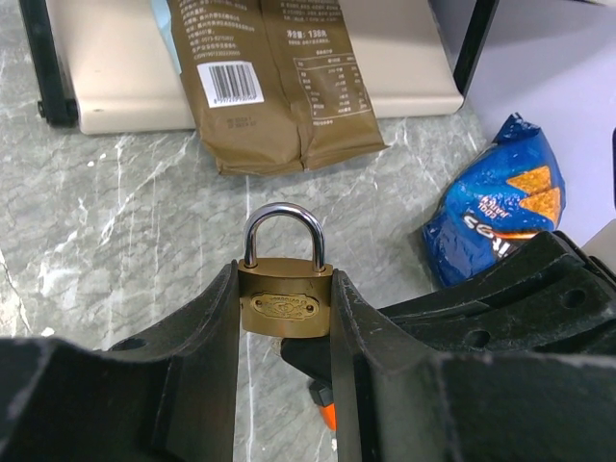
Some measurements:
- what is distance of the spot at pixel (92, 219) to the camera
a: 1.086 m
b: 0.270 m
c: 0.542 m
- b
- Is the spot at pixel (81, 169) more distant from the camera than 0.61 m?
a: Yes
b: No
- b
- Can you measure the spot at pixel (537, 78) to the spot at pixel (185, 414)?
a: 1.098 m
b: 0.634 m
- b
- Is the spot at pixel (291, 180) further away from the camera than the spot at pixel (537, 78)?
a: No
b: Yes
- a
- What's the depth to the spot at pixel (185, 414)?
a: 0.121 m
b: 0.070 m
- b
- How far away does the spot at pixel (183, 415) sit from the point where this was shot?
a: 0.048 m
b: 0.069 m
- b
- Depth of the spot at pixel (588, 312) from the viewer?
a: 0.245 m
b: 0.510 m
c: 0.118 m
- c
